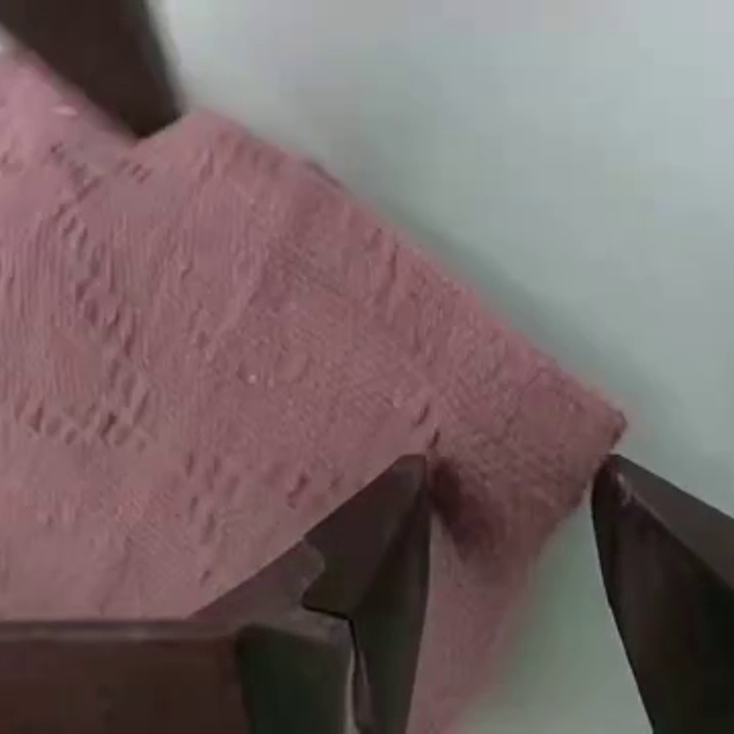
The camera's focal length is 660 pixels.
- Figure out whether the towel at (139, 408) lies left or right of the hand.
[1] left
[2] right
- 1
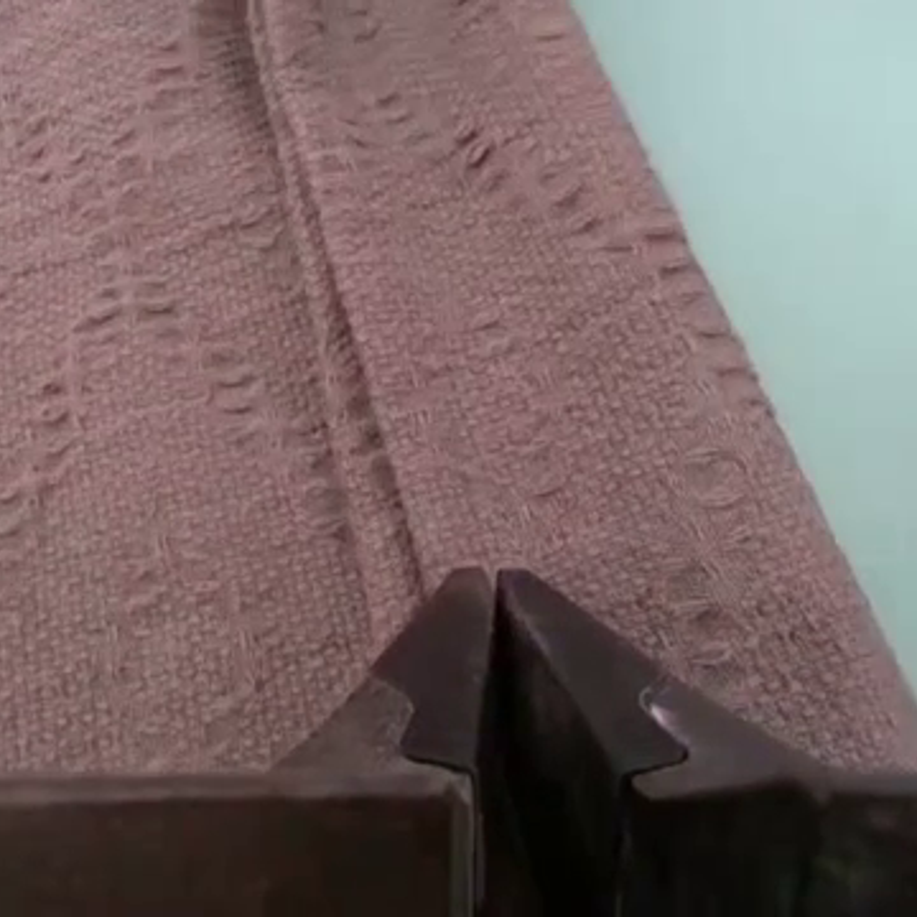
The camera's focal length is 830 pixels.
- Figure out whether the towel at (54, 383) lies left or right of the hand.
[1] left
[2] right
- 1
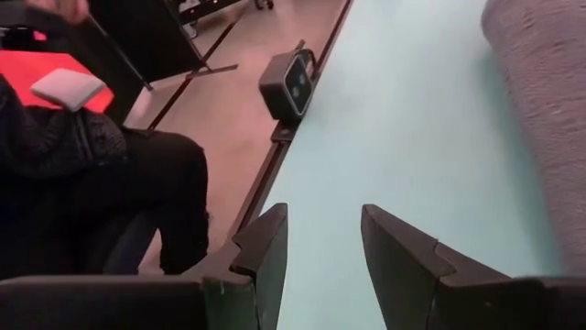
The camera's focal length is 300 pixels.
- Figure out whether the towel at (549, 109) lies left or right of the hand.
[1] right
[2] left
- 1
